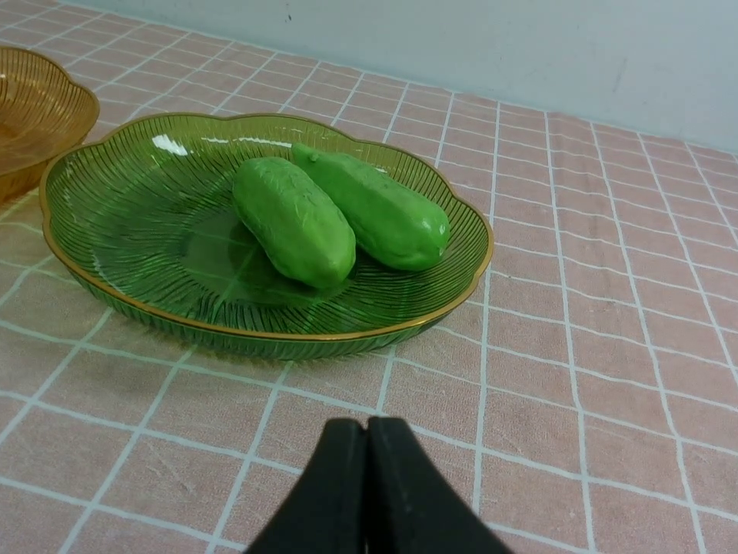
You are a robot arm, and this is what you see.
[request] Find how much deeper the surface at 174,48 is than the surface at 488,475 in this image. Answer in centimeters. Digits only.
[reply] 39.9
[request] How far into the scene is the surface at 183,186, counting from the camera? Answer in centimeters. Digits only.
[reply] 44.3
[request] Measure the surface at 452,131 to the surface at 224,194, straight line. Answer in centimeters. Digits only.
[reply] 26.6
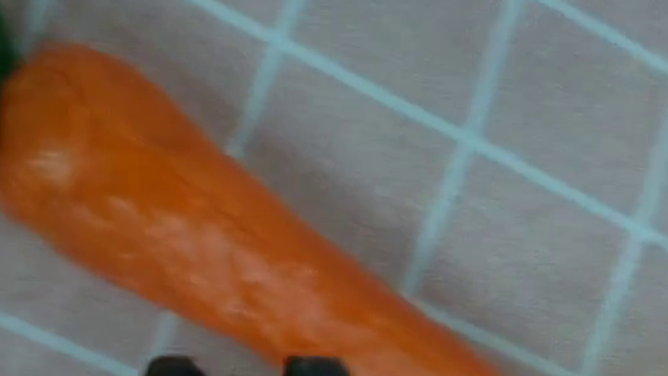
[request] Find how much deeper the surface at 381,232 is than the surface at 305,370 in this image. Answer in centimeters. Digits only.
[reply] 15.1
[request] How far into the scene is the surface at 371,10, counting from the camera? Answer in centimeters. Digits only.
[reply] 26.1
[request] Measure the surface at 305,370 to the surface at 381,232, straight line. Answer in centimeters. Digits only.
[reply] 15.2
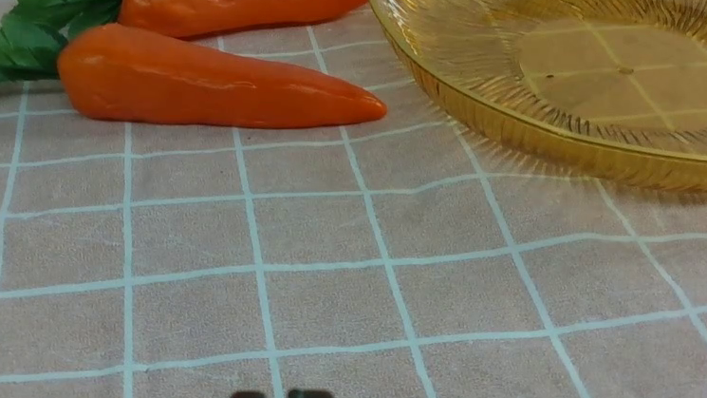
[request] Find how much deeper the surface at 417,35 is than the surface at 404,327 in this image. Answer in centimeters. Digits only.
[reply] 13.9
[request] How far into the scene is the surface at 312,216, counting from the camera? Answer in centimeters. Digits only.
[reply] 33.8
[request] Measure the surface at 328,377 to the surface at 593,126, straight line. Answer in centimeters. Digits only.
[reply] 18.8
